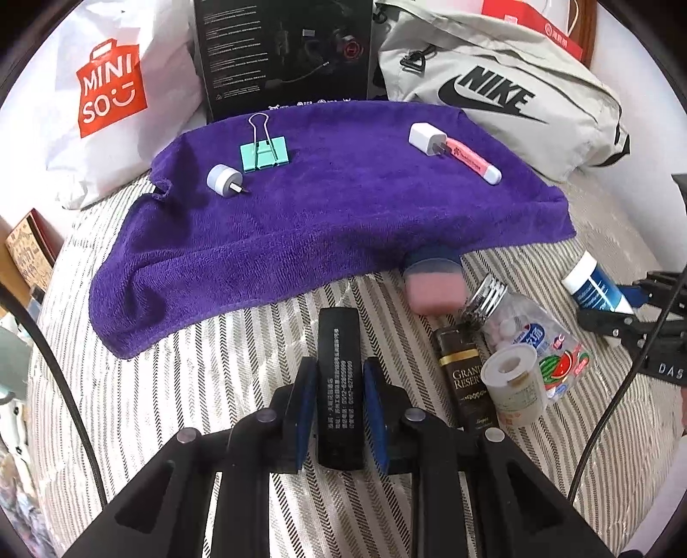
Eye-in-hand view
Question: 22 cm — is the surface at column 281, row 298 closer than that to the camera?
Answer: Yep.

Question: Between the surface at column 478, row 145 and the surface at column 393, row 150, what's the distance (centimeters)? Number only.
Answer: 10.3

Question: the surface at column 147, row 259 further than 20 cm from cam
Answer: Nope.

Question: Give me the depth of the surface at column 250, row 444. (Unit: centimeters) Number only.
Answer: 6.4

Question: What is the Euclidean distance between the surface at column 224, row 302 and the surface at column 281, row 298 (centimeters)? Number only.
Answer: 3.2

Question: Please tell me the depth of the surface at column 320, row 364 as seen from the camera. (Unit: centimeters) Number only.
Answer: 11.6

